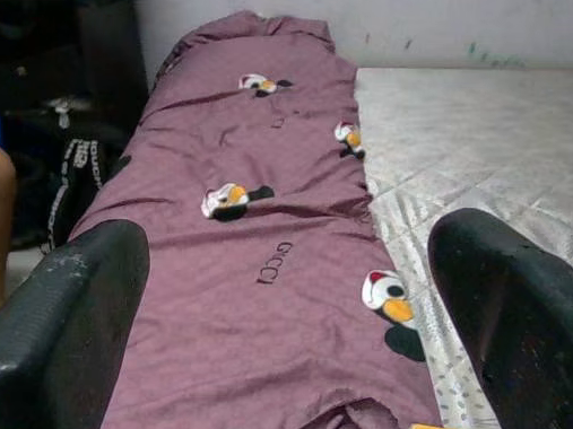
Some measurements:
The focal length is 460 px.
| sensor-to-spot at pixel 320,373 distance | 18.4in |
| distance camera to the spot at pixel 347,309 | 21.6in |
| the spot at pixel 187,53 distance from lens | 47.9in |
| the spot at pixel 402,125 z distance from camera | 40.4in |
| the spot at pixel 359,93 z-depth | 46.8in |
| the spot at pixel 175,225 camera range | 27.0in |
